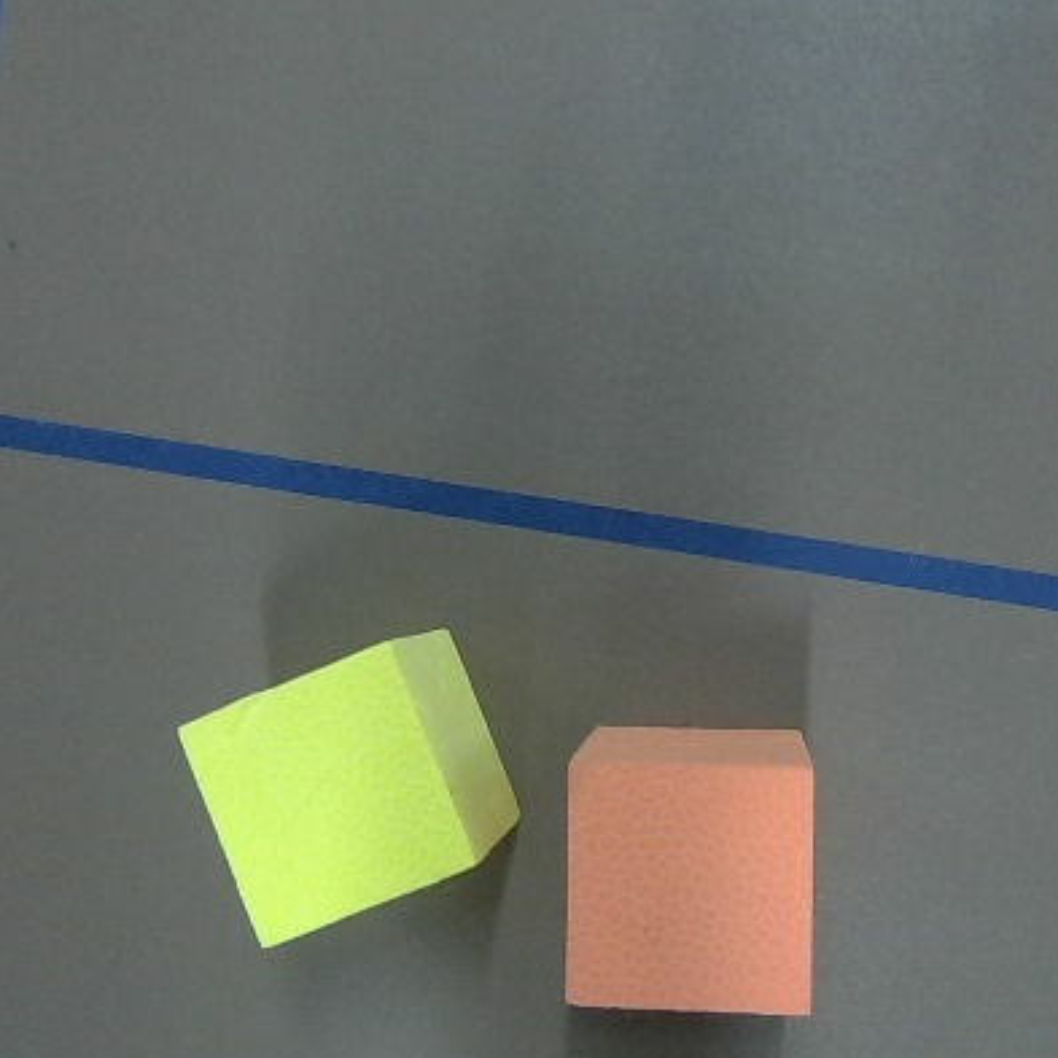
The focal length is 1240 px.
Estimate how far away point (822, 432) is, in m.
0.362
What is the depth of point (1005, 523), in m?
0.357
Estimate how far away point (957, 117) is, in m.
0.357
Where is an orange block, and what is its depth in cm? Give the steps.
Pixel: (687, 822)
Edge pixels: (570, 869), (812, 872)
Size in pixels = √((812 − 570)² + (872 − 869)²) = 242 px
True size ≈ 5.9 cm
Distance from the camera = focal length × true size ÷ size in pixels = 1240 × 5.9 ÷ 242 = 30.2 cm
